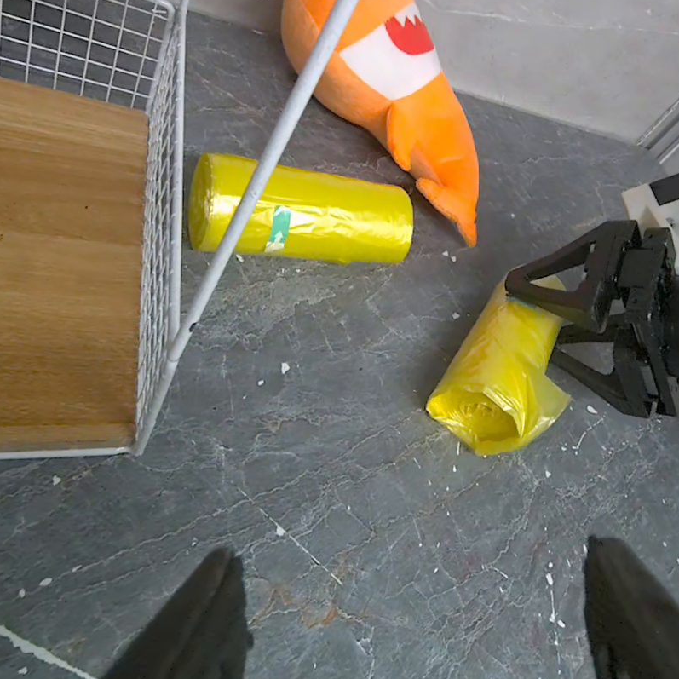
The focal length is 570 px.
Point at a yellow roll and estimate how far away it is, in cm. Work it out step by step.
Location: (496, 380)
Opposite edges: (458, 349), (562, 412)
Apparent span = sqrt((562 - 458)^2 + (412 - 349)^2) = 122 px
Physical span: about 6.8 cm
Depth = focal length * physical span / apparent span = 570 * 6.8 / 122 = 31.8 cm
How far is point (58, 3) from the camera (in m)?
0.38
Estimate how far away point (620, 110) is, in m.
0.79
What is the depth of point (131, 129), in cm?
32.9
